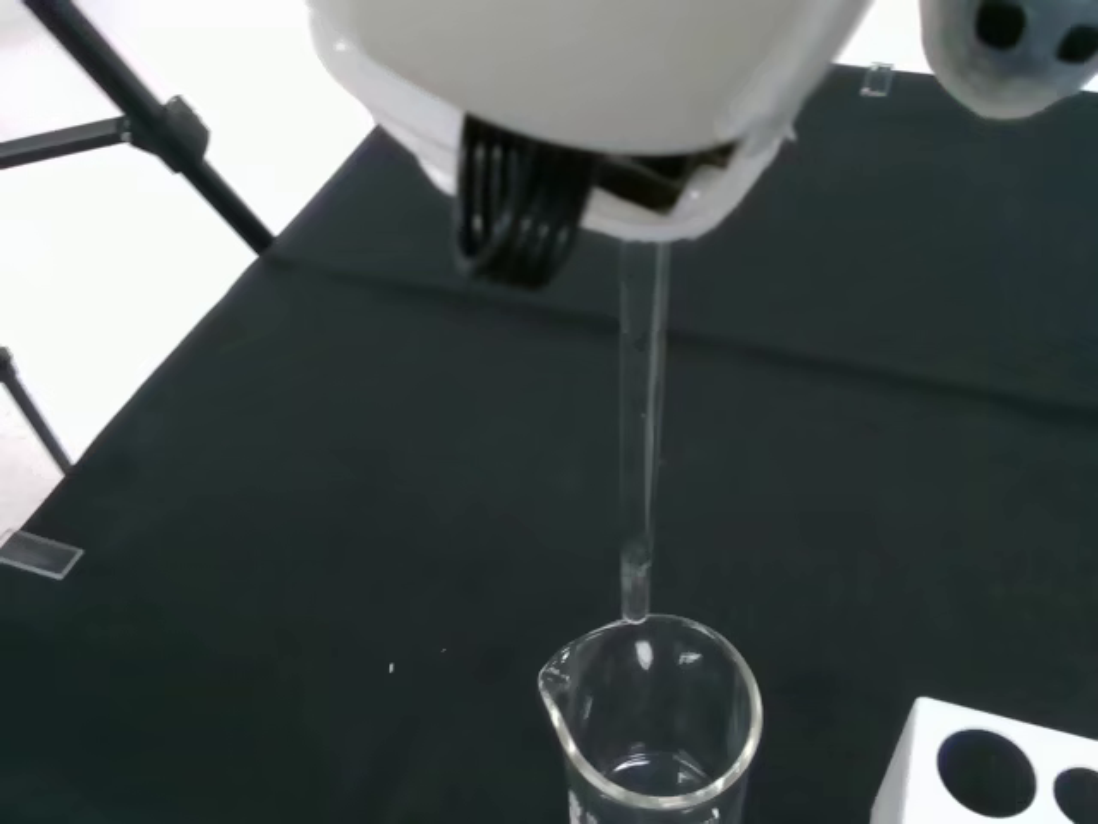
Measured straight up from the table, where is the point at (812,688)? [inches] 0.0 in.
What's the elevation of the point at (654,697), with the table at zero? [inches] 2.4 in.
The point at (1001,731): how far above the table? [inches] 3.3 in.
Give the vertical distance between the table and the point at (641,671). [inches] 3.1 in.
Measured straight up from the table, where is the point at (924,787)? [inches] 3.4 in.
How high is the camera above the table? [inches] 16.4 in.
